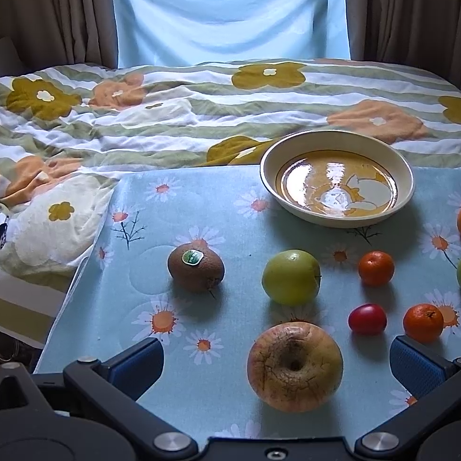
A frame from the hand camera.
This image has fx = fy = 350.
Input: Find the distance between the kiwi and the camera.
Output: Along the camera's viewing axis, the kiwi is 33.2 cm out.
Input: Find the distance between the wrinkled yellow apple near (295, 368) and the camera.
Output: Along the camera's viewing axis, the wrinkled yellow apple near (295, 368) is 24.7 cm out.
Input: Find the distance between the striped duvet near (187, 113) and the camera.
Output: Along the camera's viewing axis, the striped duvet is 98.8 cm out.
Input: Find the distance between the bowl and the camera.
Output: Along the camera's viewing axis, the bowl is 43.3 cm out.
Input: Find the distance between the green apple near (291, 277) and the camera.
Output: Along the camera's viewing axis, the green apple near (291, 277) is 31.1 cm out.
